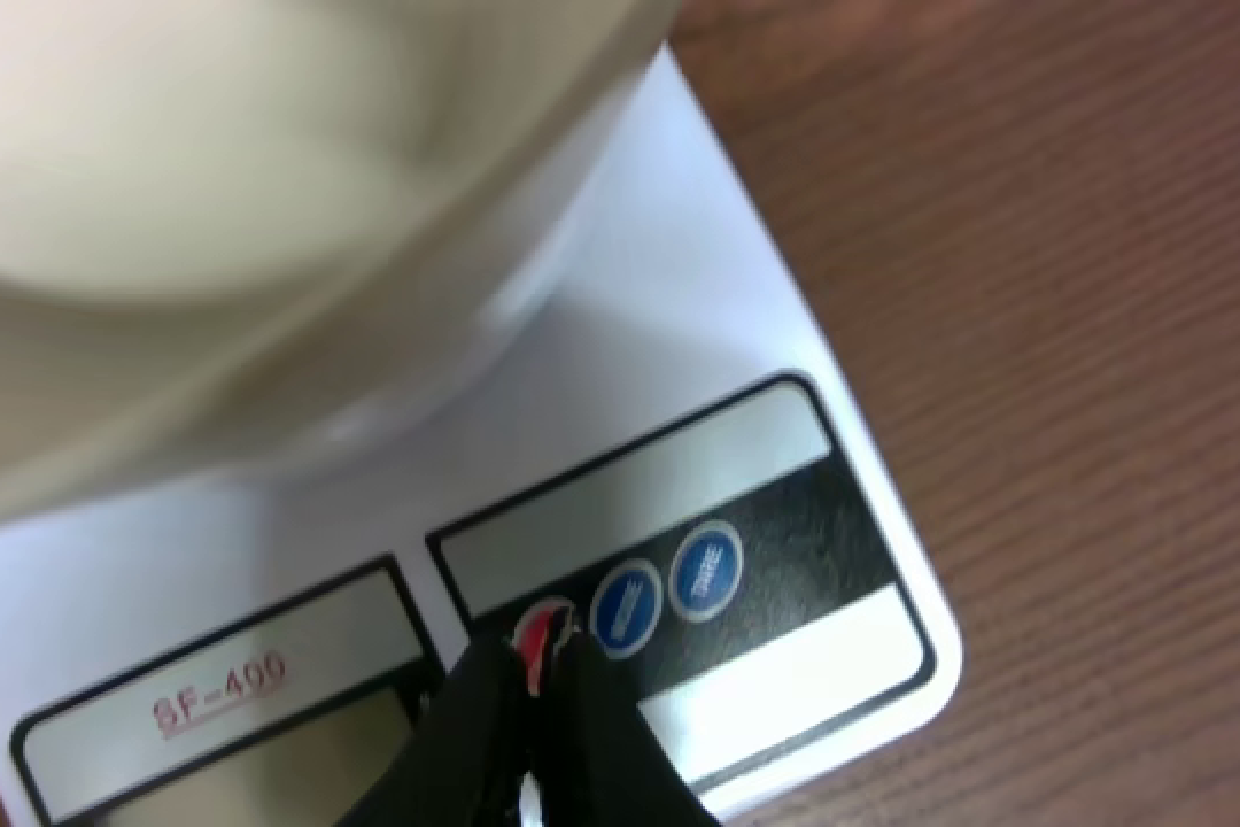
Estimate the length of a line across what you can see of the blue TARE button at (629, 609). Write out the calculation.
Real size ≈ 1.1 cm
Endpoints: (593, 597), (657, 618)
Apparent size = √((657 − 593)² + (618 − 597)²) = 67 px
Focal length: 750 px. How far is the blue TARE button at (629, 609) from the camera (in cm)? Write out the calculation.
Distance = focal length × real size ÷ apparent size = 750 × 1.1 ÷ 67 = 12.3 cm
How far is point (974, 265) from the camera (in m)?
0.144
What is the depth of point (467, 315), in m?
0.117
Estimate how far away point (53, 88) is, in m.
0.119
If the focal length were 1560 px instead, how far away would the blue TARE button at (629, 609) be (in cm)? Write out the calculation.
Distance = focal length × real size ÷ apparent size = 1560 × 1.1 ÷ 67 = 25.6 cm
